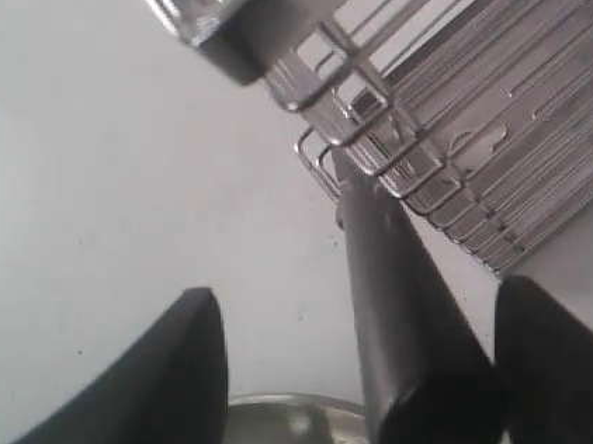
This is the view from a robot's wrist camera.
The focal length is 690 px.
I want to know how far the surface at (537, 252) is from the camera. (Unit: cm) Roughly 27.8 cm.
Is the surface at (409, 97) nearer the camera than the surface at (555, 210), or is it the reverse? The surface at (555, 210).
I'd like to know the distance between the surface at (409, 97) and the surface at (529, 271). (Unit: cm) Roughly 9.9 cm.
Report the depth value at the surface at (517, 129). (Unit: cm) Roughly 29.5 cm.
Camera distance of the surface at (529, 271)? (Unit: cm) Roughly 27.7 cm.
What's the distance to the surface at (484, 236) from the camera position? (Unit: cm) Roughly 28.6 cm.
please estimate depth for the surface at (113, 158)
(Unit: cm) Roughly 38.5 cm.
